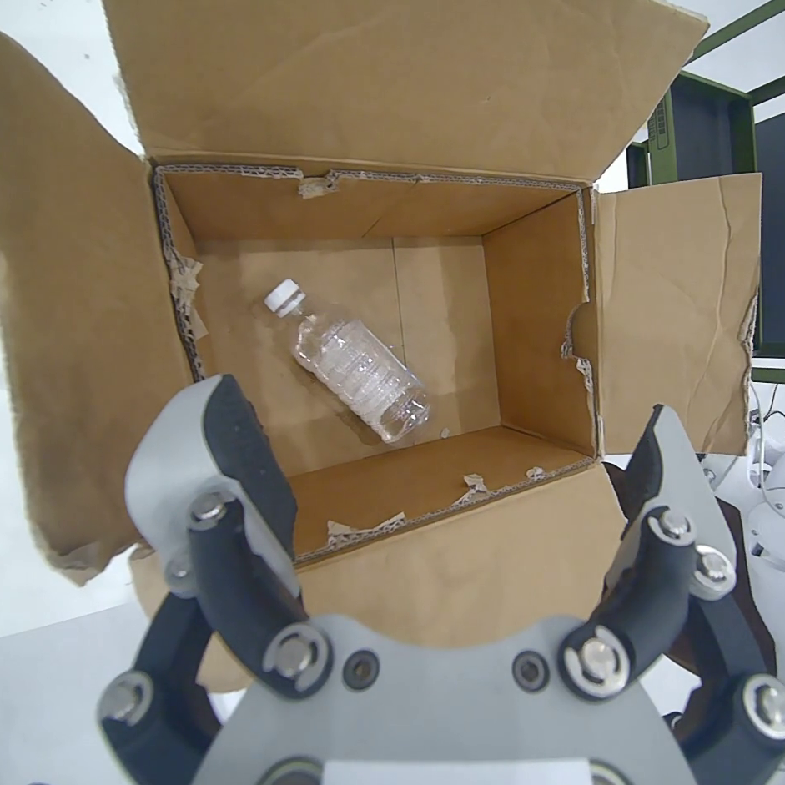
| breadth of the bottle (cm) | 6.5 |
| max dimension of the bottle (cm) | 18.6 |
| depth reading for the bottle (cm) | 36.5 |
